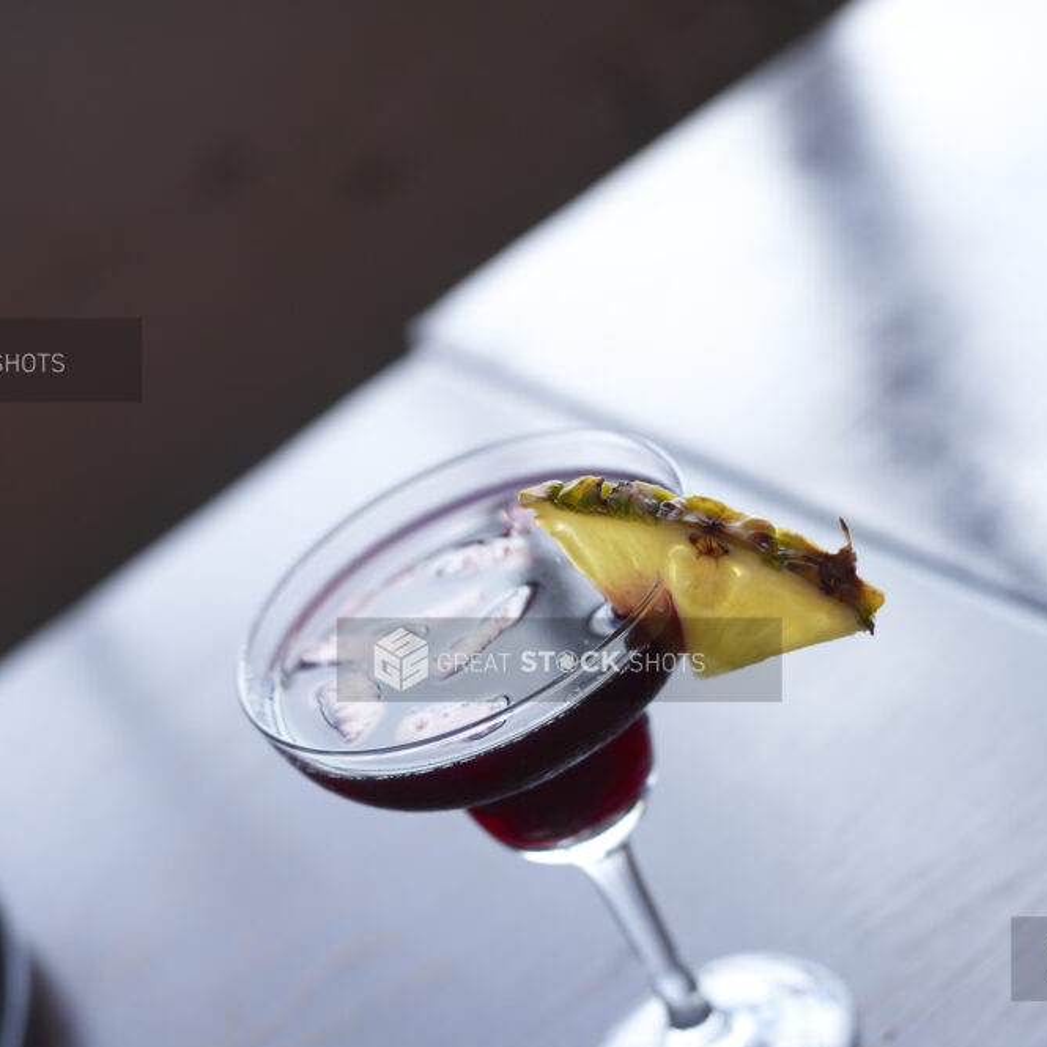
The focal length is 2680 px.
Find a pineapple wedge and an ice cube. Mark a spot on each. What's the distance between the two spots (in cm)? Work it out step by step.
Pineapple wedge: pixel (706, 569), depth: about 57.2 cm
Ice cube: pixel (446, 718), depth: about 60.0 cm
Gap across the image: about 6.5 cm
Depth gap = 60.0 - 57.2 = 2.8 cm
Total distance = sqrt(gap across the image^2 + depth gap^2) = sqrt(6.5^2 + 2.8^2) = 7.1 cm
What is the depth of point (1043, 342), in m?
0.818
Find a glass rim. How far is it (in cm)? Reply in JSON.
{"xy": [490, 715], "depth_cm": 58.0}
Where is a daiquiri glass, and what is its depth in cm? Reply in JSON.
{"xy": [547, 780], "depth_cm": 60.6}
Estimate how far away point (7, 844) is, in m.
0.853
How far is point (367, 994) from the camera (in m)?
0.716
